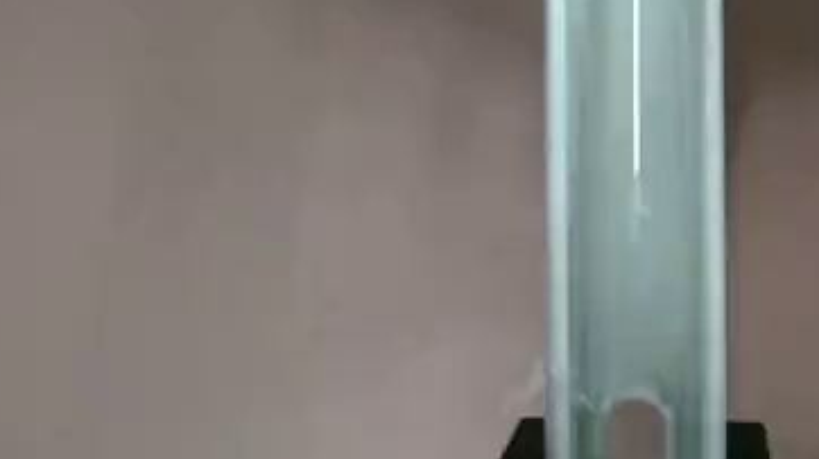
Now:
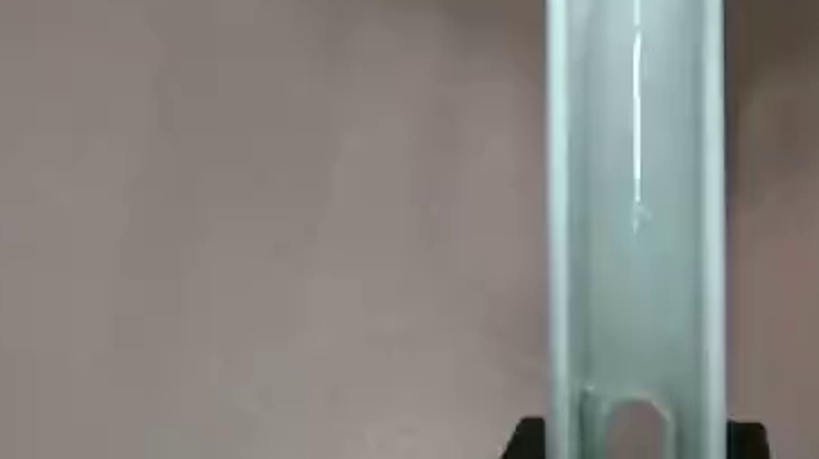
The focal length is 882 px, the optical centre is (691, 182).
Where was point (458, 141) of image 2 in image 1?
[501, 90]
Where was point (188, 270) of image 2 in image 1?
[235, 214]
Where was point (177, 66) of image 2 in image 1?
[229, 13]
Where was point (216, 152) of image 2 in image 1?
[264, 98]
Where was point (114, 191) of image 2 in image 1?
[164, 135]
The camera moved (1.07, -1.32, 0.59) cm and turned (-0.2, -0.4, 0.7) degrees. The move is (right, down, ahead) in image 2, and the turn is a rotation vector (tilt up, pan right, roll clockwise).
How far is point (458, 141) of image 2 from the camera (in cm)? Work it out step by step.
In image 1: (501, 90)
Lens distortion: small
With the camera's turn undone = (501, 90) rotated by (0.2, 0.4, -0.7) degrees = (506, 89)
Parallax in y = 89 − 141 = -52 px
Pixels from centre = 89 − 182 = -93 px
Depth = (focal length × move down − pixels from centre × move ahead) / parallax = (882 × (-1.32) − (-93) × 0.59) / (-52) = (-1164.24 − (-54.87)) / (-52) = -1109.37 / (-52) = 21.3 cm
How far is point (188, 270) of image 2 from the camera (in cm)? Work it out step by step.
In image 1: (235, 214)
Lens distortion: small
With the camera's turn undone = (235, 214) rotated by (0.2, 0.4, -0.7) degrees = (243, 216)
Parallax in x = 243 − 188 = 55 px
Pixels from centre = 243 − 691 = -448 px
Depth = (focal length × move right − pixels from centre × move ahead) / parallax = (882 × 1.07 − (-448) × 0.59) / 55 = (943.74 − (-264.32)) / 55 = 1208.06 / 55 = 22.0 cm
